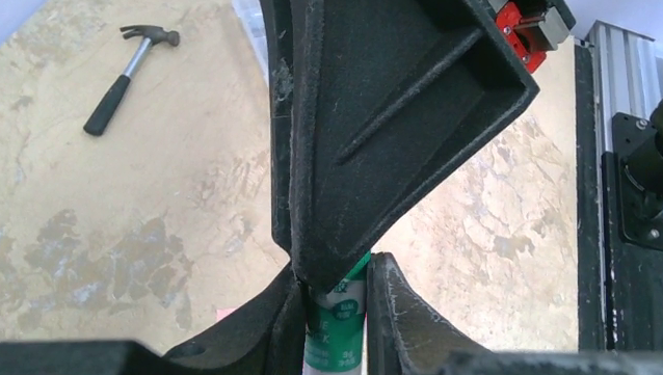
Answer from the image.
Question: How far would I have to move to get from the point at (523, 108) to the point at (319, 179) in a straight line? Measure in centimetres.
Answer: They're about 5.5 centimetres apart.

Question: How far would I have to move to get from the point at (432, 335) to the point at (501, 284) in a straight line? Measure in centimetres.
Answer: They're about 41.0 centimetres apart.

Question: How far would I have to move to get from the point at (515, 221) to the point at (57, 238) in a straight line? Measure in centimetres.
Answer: They're about 46.8 centimetres apart.

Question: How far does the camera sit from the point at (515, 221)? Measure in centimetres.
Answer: Its depth is about 49.2 centimetres.

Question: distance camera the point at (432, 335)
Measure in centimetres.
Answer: 8.1 centimetres, roughly.

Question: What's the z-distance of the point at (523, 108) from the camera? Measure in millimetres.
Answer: Its depth is about 110 millimetres.

